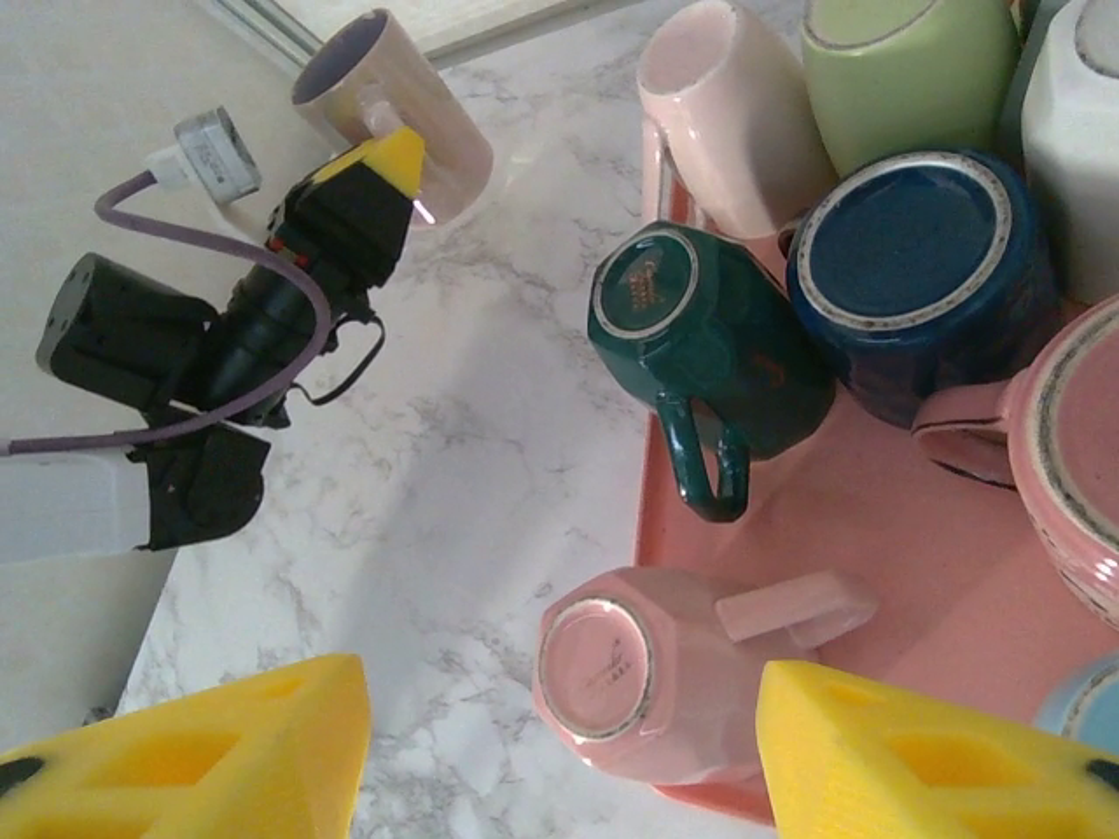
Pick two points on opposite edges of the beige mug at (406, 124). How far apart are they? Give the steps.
True size ≈ 13.4 cm
Endpoints: (325, 43), (478, 196)
Size in the image = √((478 − 325)² + (196 − 43)²) = 216 px
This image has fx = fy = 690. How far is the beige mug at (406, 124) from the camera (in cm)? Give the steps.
Distance = focal length × true size / size in the image = 690 × 13.4 / 216 = 42.8 cm
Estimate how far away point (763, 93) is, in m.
0.309
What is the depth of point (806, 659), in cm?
28.0
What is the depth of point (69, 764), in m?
0.063
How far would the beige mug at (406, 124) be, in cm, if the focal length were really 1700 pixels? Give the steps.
Distance = focal length × true size / size in the image = 1700 × 13.4 / 216 = 105.5 cm
